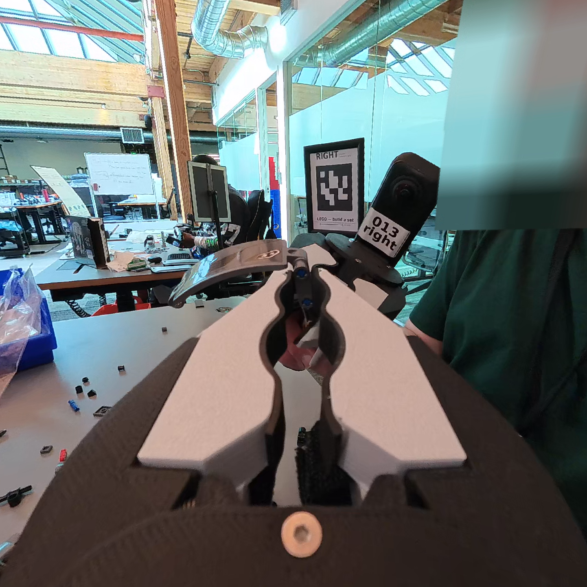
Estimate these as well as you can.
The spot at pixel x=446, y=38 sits 3.66 metres from the camera.
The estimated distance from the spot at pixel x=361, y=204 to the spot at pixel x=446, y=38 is 3.85 metres.
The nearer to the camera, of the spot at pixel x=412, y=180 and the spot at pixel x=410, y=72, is the spot at pixel x=412, y=180.
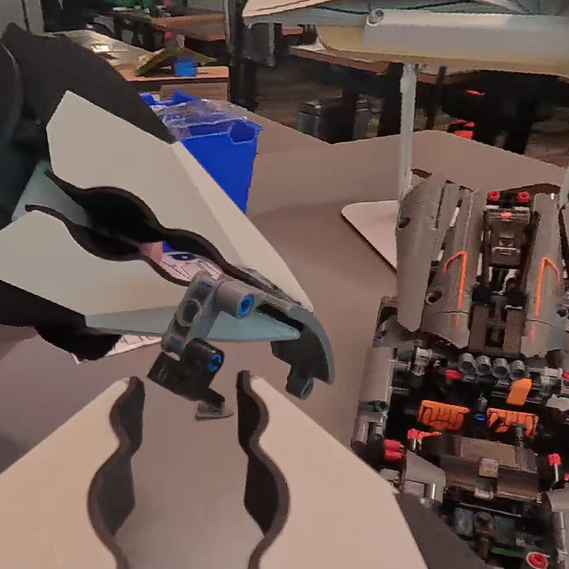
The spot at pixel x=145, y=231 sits 0.21 metres from the camera.
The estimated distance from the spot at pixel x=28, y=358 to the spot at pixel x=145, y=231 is 0.23 metres.
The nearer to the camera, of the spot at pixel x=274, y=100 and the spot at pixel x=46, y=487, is the spot at pixel x=46, y=487.
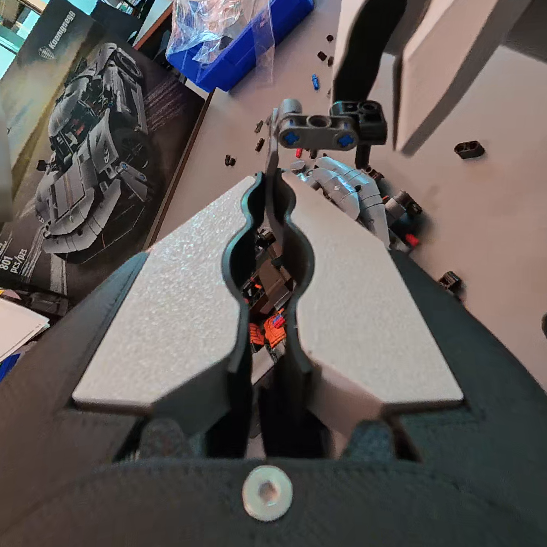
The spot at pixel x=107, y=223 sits 0.58 metres from the camera.
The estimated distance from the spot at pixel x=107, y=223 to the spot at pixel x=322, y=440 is 0.46 metres.
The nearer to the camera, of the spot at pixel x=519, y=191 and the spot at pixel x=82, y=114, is the spot at pixel x=519, y=191.
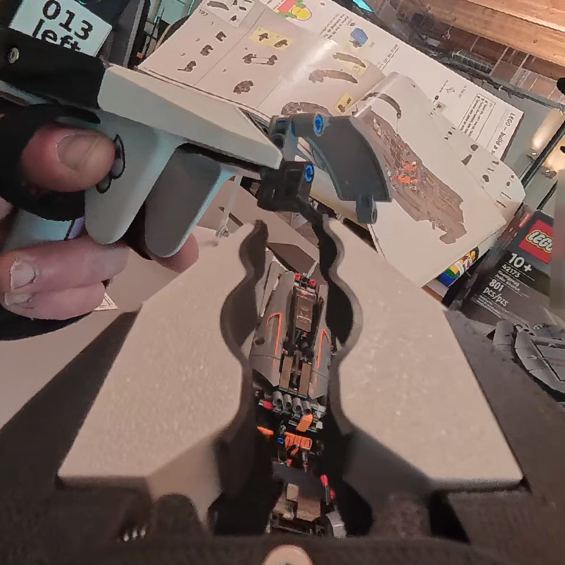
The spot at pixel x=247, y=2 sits 0.60 metres from the camera.
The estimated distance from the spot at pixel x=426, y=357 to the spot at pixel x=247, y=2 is 0.65 metres.
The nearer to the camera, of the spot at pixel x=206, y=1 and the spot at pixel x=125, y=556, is the spot at pixel x=125, y=556.
